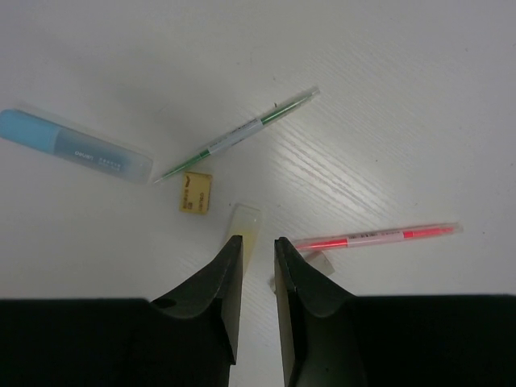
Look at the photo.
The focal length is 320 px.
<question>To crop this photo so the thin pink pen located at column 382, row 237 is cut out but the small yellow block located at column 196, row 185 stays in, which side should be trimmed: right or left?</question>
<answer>Right</answer>
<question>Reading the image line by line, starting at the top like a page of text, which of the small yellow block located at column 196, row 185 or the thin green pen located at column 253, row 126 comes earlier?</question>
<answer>The thin green pen</answer>
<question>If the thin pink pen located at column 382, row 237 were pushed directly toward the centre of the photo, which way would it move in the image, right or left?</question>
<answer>Left</answer>
